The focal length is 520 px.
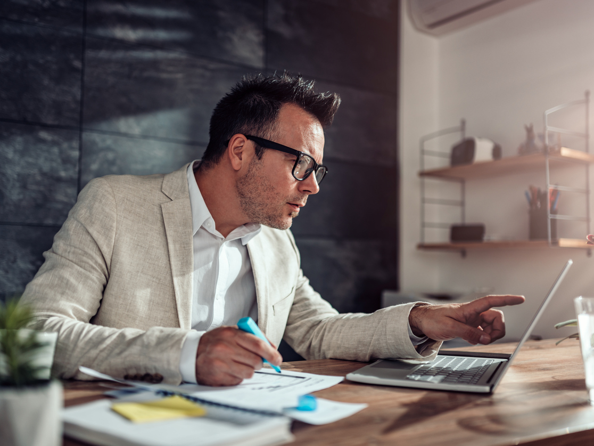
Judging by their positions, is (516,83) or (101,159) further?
(516,83)

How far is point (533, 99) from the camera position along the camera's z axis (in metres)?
3.11

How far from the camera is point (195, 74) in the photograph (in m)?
2.81

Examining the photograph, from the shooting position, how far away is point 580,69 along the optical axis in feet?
9.49

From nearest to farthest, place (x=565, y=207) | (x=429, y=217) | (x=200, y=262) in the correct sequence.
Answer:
(x=200, y=262), (x=565, y=207), (x=429, y=217)

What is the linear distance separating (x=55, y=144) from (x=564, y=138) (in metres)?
2.66

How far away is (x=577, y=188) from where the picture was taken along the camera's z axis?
2.85 meters

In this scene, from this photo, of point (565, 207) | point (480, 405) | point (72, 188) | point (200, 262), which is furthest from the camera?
point (565, 207)

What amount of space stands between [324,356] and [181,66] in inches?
77.9

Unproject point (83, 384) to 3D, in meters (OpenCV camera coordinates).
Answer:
(-0.36, 0.27, 0.87)

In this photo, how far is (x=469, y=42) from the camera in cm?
355

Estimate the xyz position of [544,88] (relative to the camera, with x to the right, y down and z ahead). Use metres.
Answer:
(1.43, -0.77, 3.05)

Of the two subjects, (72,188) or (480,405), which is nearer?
(480,405)

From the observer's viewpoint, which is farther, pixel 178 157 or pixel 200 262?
pixel 178 157

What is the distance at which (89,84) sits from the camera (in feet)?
8.19

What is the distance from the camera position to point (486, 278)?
3.32m

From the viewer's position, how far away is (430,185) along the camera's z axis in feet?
11.8

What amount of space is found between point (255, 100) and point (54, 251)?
0.74 meters

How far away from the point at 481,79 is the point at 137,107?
2.19m

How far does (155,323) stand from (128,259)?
0.17 m

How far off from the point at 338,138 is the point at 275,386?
256 cm

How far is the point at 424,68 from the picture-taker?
12.3 feet

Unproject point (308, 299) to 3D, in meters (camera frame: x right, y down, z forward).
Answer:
(0.04, 0.23, 1.60)
